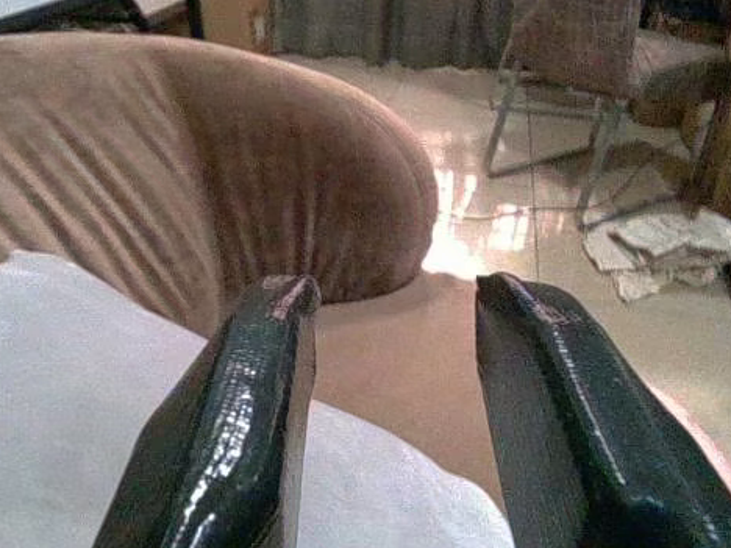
From where this photo was taken, how far away is the spot at pixel (360, 177) in inches? Leave out the unit.
29
Which one is less deep in the scene, the spot at pixel (555, 327) or the spot at pixel (149, 136)?
spot at pixel (555, 327)
Compute the norm of the vector from the spot at pixel (722, 280) to the spot at pixel (39, 83). Measure in inches. Leave out the unit.
55
What is the distance between the camera and the spot at pixel (722, 280) in inches? Leave out the unit.
56
Tell me the distance from the viewpoint to the spot at pixel (281, 353). Measure in inches. Leave out the unit.
3
